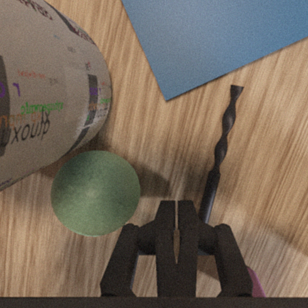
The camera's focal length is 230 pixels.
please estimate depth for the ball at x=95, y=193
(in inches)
4.0 in.
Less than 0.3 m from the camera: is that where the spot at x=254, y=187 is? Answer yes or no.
Yes.
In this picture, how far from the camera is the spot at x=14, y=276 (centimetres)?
16.8 cm.
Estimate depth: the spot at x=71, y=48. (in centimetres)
8.4 cm.
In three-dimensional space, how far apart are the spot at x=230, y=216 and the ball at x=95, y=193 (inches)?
3.4 in.
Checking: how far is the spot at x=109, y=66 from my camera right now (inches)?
4.9 in.
